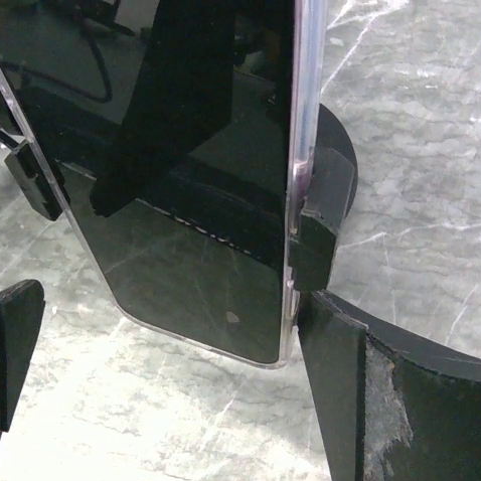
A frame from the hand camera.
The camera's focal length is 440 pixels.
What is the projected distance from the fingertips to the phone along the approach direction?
0.2 inches
